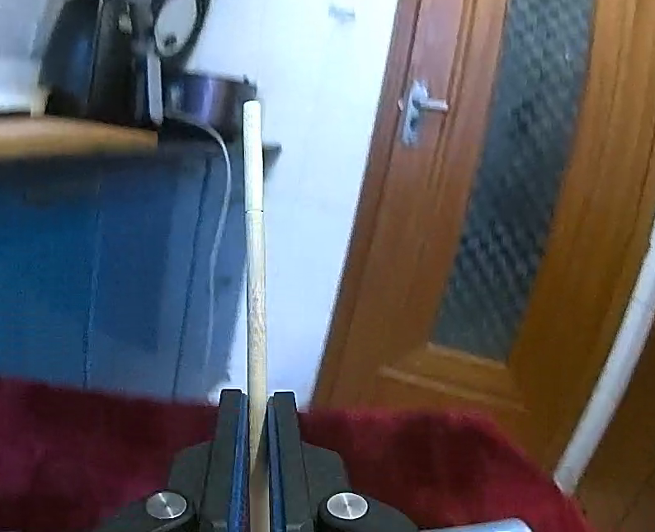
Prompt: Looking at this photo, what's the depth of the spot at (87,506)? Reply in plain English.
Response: From where the picture was taken, the spot at (87,506) is about 31 cm away.

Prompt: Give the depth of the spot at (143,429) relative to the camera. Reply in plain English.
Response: From the lens, the spot at (143,429) is about 42 cm away.

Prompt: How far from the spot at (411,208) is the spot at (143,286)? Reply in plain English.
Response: The distance of the spot at (143,286) from the spot at (411,208) is about 77 cm.

